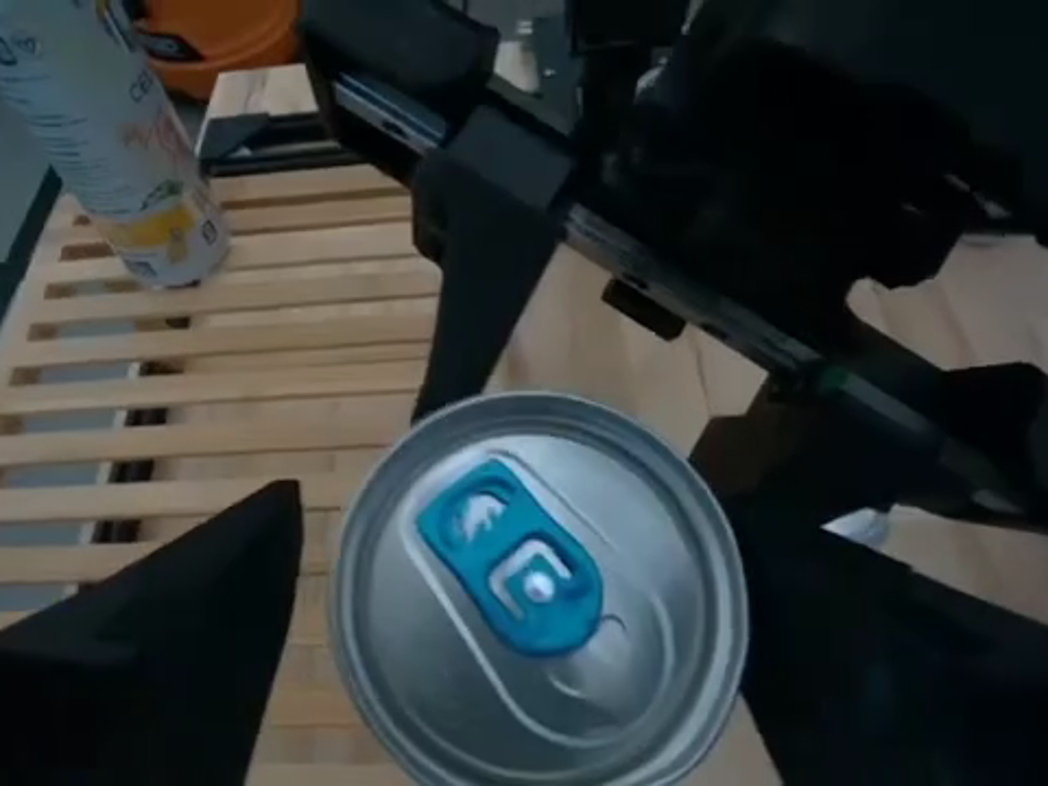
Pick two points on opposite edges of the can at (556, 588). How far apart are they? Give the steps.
Real span ≈ 5.0 cm
Endpoints: (333, 586), (743, 591)
Span in the image = √((743 - 333)² + (591 - 586)²) = 410 px
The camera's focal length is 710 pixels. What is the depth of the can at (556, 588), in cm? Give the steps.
Distance = focal length × real span / span in the image = 710 × 5.0 / 410 = 8.7 cm
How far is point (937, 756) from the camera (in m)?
0.063
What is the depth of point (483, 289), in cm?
13.1
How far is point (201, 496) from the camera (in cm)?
28.9
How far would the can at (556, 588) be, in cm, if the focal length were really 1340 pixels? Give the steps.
Distance = focal length × real span / span in the image = 1340 × 5.0 / 410 = 16.3 cm
